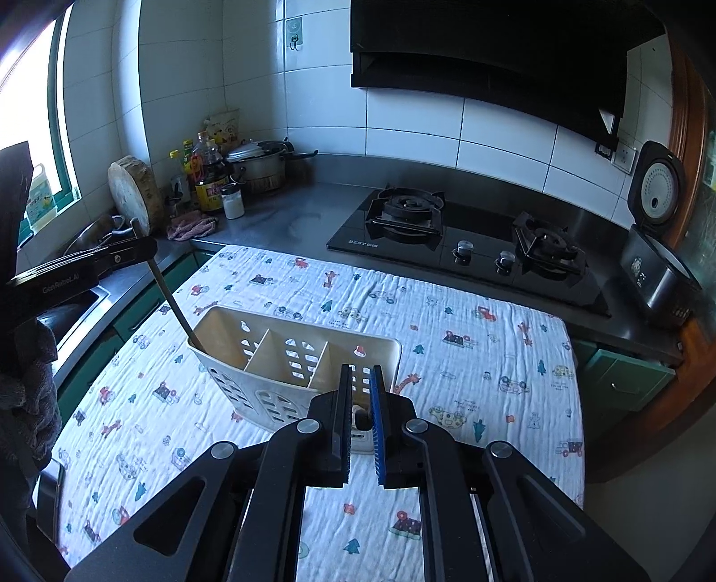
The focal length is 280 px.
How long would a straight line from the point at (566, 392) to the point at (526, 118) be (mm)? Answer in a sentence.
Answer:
Measured point to point, the point at (566, 392) and the point at (526, 118) are 817 mm apart.
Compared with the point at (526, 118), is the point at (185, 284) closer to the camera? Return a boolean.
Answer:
True
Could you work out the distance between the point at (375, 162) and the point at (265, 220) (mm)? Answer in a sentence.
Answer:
Going straight from the point at (375, 162) to the point at (265, 220) covers 442 mm.
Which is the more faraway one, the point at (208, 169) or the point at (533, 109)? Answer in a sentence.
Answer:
In terms of distance to the camera, between the point at (208, 169) and the point at (533, 109) the larger belongs to the point at (208, 169).
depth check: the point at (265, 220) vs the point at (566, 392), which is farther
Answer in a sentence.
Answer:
Out of the point at (265, 220) and the point at (566, 392), the one further from the camera is the point at (265, 220).
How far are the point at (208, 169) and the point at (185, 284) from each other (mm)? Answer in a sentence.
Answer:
Measured point to point, the point at (208, 169) and the point at (185, 284) are 460 mm apart.
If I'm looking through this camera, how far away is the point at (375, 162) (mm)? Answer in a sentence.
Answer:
The distance between the lens and the point at (375, 162) is 891 mm.
